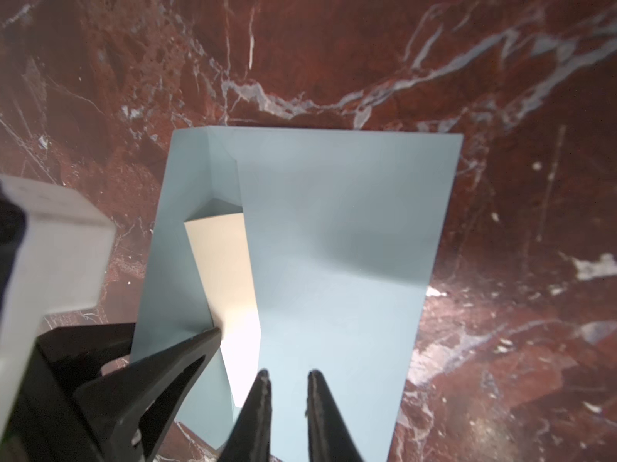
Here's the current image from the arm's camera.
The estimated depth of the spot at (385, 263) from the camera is 120 mm.
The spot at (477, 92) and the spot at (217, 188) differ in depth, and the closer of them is the spot at (477, 92).
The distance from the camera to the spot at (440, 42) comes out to 90 mm.
